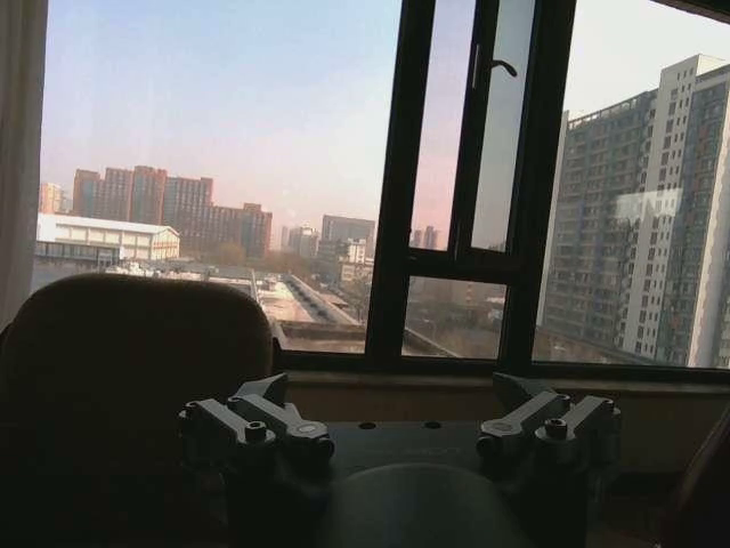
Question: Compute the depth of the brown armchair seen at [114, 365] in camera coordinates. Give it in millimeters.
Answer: 677 mm.

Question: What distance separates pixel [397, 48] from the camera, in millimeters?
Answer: 1427 mm.

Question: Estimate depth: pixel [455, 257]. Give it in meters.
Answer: 1.516 m.

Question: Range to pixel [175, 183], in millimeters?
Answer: 1260 mm.

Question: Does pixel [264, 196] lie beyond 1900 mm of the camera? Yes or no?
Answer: No.

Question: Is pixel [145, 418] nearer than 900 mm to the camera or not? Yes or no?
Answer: Yes.

